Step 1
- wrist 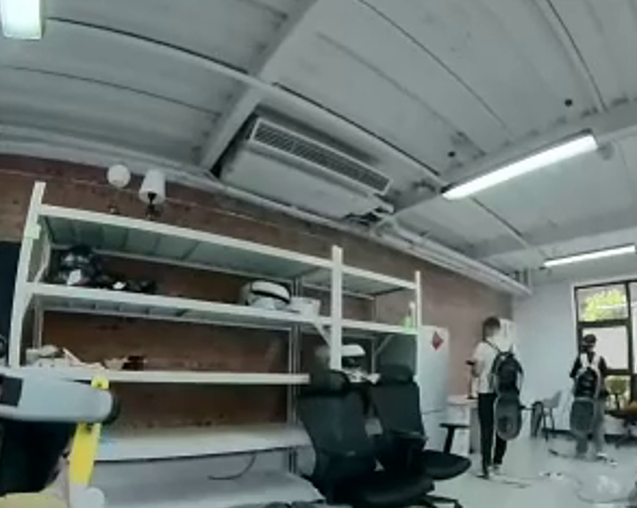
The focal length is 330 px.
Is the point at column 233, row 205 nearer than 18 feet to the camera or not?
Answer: yep
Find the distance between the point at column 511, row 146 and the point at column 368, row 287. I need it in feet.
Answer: Somewhere around 5.8 feet.
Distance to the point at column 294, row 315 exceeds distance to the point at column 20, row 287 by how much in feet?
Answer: The point at column 294, row 315 is 2.9 feet farther back.
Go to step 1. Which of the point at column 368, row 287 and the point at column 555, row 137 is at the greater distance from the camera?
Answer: The point at column 368, row 287 is the more distant one.
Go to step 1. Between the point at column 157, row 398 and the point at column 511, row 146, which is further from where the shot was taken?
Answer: My answer is the point at column 511, row 146.
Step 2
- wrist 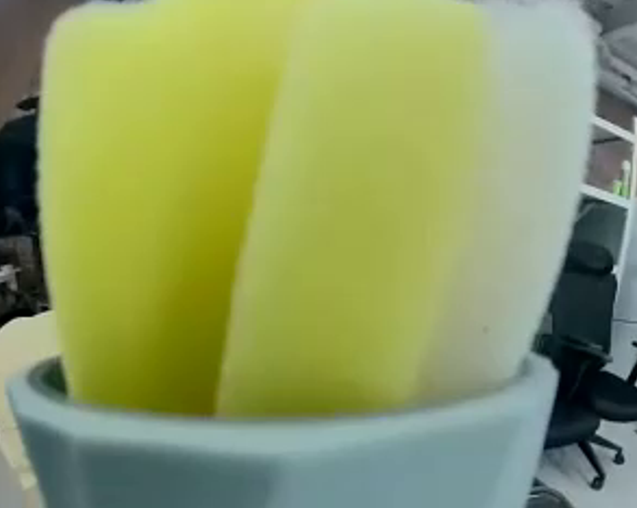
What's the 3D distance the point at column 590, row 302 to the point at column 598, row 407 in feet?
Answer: The distance is about 2.2 feet.
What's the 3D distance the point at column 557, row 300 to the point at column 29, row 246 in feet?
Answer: About 11.2 feet apart.
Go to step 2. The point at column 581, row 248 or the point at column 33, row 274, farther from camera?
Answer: The point at column 33, row 274, by depth.
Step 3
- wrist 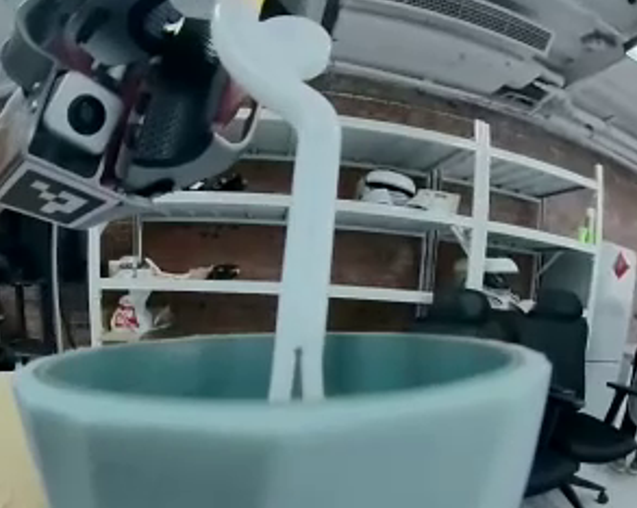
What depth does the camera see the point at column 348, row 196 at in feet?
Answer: 7.5 feet from the camera.
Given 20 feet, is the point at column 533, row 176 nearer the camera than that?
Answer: yep
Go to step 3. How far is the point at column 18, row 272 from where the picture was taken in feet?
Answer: Its depth is about 5.2 feet.
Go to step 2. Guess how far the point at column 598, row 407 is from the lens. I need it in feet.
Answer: I'd say 3.6 feet.
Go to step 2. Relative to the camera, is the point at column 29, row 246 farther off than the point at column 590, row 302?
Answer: yep
